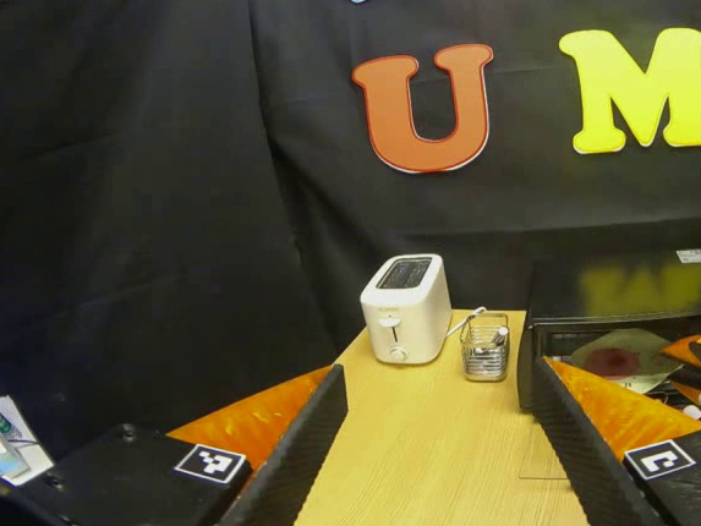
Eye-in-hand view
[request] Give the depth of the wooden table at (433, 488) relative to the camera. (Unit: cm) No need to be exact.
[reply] 41
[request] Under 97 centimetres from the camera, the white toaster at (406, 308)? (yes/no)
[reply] yes
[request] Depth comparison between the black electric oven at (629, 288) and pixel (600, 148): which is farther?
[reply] pixel (600, 148)
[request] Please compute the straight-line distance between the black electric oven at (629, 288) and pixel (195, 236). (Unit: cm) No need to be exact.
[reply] 74
